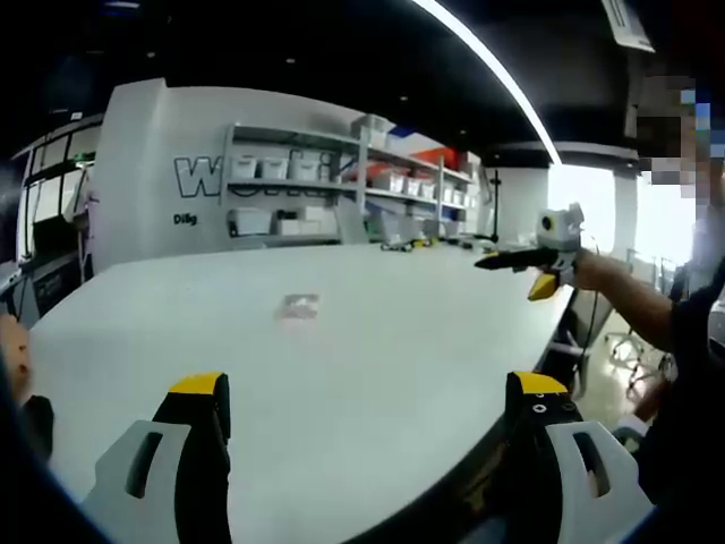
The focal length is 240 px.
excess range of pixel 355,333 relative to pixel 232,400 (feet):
0.6
